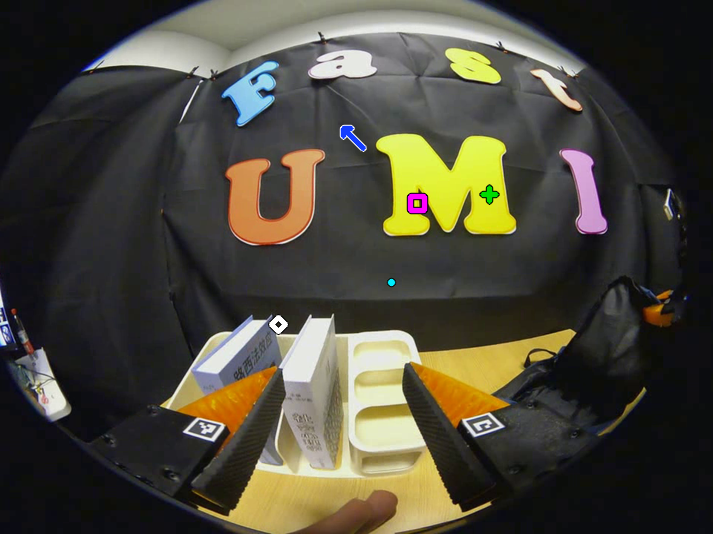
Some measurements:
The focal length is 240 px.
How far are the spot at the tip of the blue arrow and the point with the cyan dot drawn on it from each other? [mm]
approx. 484 mm
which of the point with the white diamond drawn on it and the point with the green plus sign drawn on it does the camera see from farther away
the point with the white diamond drawn on it
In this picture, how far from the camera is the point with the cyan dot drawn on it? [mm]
approx. 566 mm
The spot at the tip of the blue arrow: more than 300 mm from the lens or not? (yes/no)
yes
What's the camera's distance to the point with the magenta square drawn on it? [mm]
approx. 535 mm
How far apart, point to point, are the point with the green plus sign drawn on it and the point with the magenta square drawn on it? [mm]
approx. 197 mm
